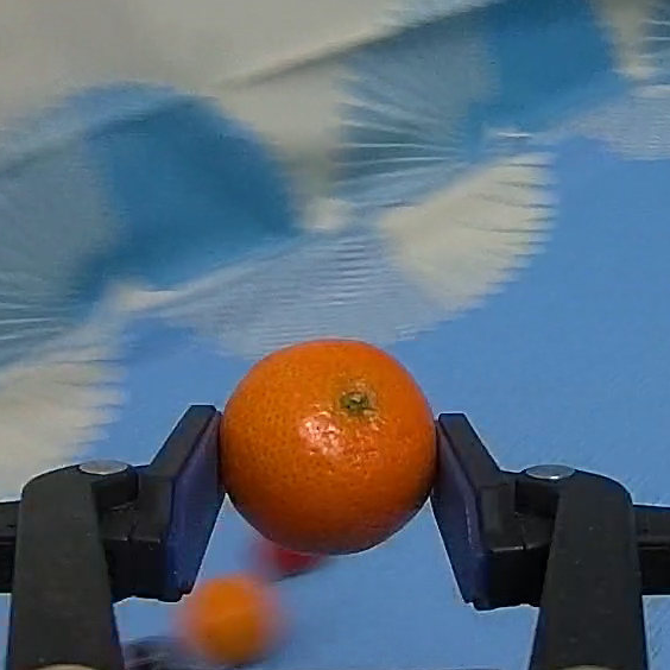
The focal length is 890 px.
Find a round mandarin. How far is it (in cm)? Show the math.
Position in the image: (328, 446)
Endpoints: (322, 340), (334, 554)
Span in the image = √((334 − 322)² + (554 − 340)²) = 214 px
Actual span ≈ 3.1 cm
Depth = focal length × actual span / span in the image = 890 × 3.1 / 214 = 12.9 cm
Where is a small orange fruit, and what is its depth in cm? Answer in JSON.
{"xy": [228, 617], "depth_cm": 32.4}
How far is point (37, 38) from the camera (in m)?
0.538
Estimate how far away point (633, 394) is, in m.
0.411
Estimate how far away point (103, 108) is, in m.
0.556
